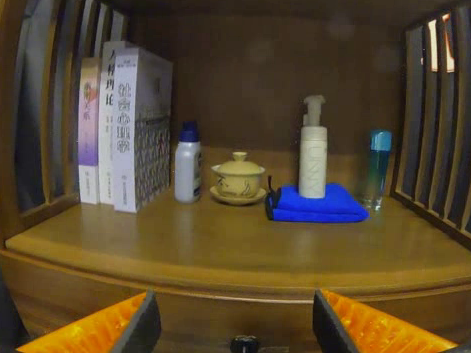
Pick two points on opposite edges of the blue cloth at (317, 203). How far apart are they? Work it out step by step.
True span ~ 13.0 cm
Endpoints: (267, 203), (358, 203)
Span in the image = 358 - 267 = 91 px
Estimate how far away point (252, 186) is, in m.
0.47
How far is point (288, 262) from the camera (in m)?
0.31
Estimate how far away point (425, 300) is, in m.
0.24
